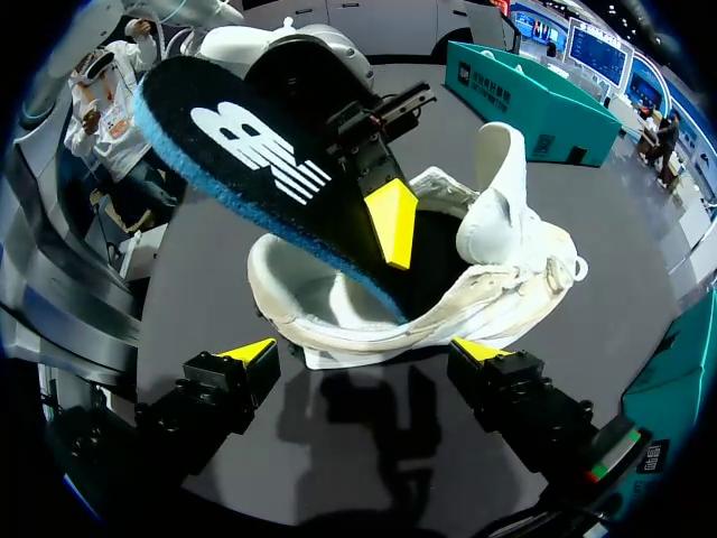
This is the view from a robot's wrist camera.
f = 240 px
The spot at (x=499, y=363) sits 65 millimeters from the camera.
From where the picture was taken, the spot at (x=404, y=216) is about 110 millimeters away.
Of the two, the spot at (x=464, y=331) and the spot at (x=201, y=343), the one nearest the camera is the spot at (x=464, y=331).
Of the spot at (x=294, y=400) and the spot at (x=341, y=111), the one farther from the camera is the spot at (x=294, y=400).
